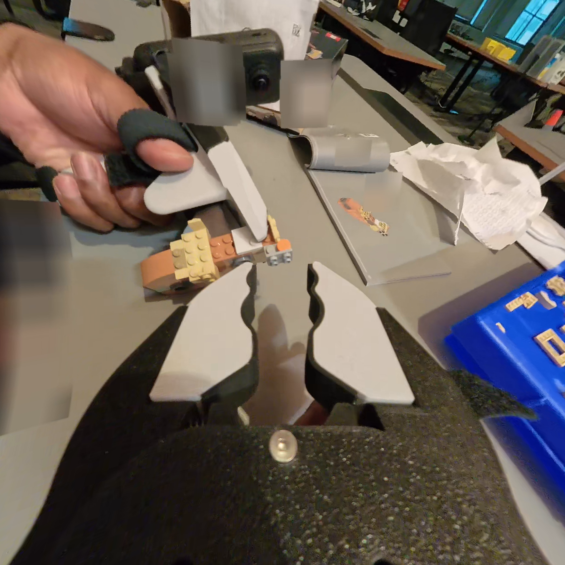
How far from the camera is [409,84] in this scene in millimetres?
2415

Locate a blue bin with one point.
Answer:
(501, 382)

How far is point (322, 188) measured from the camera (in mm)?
308

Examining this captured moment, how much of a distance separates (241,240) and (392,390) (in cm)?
11.1

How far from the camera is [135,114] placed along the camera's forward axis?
12.2cm

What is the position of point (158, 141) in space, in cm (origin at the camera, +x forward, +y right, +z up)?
(12.7, -6.7, 7.6)

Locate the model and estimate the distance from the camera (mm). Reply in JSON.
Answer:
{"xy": [195, 253], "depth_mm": 143}

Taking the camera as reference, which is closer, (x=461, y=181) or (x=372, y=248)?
(x=372, y=248)

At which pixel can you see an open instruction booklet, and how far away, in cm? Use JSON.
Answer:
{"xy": [397, 238], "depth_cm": 29.0}

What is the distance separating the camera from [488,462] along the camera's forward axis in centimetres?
5.1

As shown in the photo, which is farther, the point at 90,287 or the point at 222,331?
the point at 90,287

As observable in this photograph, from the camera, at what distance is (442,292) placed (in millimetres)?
262

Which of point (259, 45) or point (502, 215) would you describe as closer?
point (259, 45)

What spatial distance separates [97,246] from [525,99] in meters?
5.19

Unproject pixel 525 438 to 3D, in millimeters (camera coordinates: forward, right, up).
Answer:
(177, 181, -116)

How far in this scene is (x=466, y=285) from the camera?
10.95 inches

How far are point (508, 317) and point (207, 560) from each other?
0.34 meters

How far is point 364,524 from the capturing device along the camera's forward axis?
0.132 feet

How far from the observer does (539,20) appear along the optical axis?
14.176 ft

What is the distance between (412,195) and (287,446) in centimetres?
40.7
